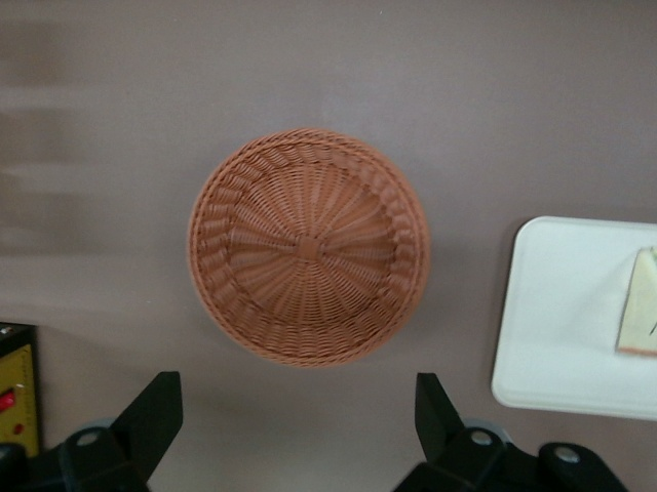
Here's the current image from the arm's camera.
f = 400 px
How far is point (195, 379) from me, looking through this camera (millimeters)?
581 millimeters
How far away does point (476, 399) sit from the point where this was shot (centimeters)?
56.0 centimeters
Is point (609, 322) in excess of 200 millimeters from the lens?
Yes
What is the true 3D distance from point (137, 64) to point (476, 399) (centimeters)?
64.0 centimeters
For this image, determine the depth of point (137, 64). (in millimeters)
503 millimeters
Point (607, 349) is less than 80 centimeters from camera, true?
Yes
